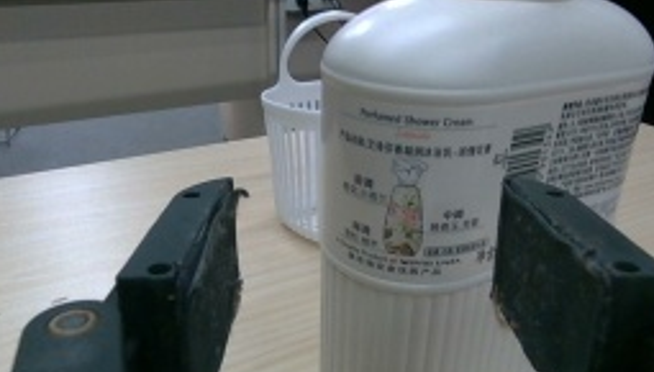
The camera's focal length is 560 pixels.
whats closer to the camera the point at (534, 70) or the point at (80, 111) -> point at (534, 70)
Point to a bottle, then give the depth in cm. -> (462, 219), 14 centimetres
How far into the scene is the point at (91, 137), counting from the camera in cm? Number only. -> 230
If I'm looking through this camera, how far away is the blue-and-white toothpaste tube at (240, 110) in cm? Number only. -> not in this picture
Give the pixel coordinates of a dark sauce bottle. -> can't see any dark sauce bottle
